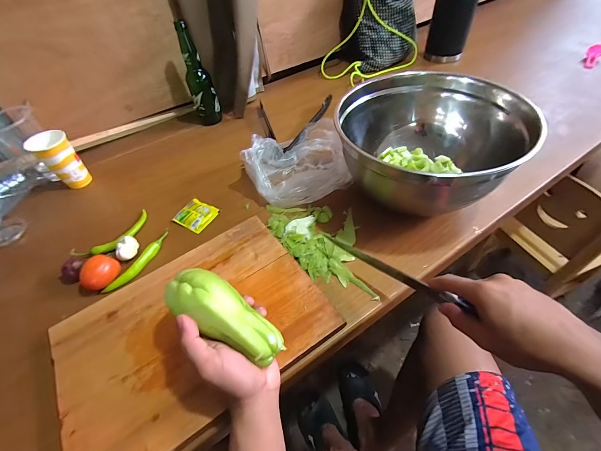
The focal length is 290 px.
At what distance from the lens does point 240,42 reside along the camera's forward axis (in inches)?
27.43

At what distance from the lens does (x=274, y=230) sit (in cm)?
54.0

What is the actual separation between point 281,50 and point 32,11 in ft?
1.968

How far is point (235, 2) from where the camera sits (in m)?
0.645

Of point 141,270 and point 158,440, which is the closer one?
point 158,440

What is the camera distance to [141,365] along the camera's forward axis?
38.4 cm

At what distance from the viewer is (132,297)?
457mm

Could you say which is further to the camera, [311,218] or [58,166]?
[58,166]

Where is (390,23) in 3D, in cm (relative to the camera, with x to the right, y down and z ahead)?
(28.2, -63.4, 90.2)

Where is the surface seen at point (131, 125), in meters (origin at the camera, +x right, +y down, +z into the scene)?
(-0.487, -0.289, 0.827)

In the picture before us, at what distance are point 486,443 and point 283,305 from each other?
1.267 ft

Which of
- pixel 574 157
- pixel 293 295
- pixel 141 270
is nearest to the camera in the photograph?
pixel 293 295

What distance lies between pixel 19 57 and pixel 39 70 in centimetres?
3.4

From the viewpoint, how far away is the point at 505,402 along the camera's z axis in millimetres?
487

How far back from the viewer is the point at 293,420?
39.69 inches

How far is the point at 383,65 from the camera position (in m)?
0.955

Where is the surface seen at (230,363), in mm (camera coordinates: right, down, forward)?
(-73, 144, 299)

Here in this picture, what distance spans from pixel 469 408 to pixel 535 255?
72.6cm

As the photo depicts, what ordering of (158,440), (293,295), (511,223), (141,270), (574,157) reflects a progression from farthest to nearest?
1. (511,223)
2. (574,157)
3. (141,270)
4. (293,295)
5. (158,440)

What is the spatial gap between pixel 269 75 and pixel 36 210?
0.730 meters

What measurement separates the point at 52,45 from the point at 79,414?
2.387ft

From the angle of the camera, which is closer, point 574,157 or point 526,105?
point 526,105

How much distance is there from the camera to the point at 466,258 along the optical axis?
1349mm
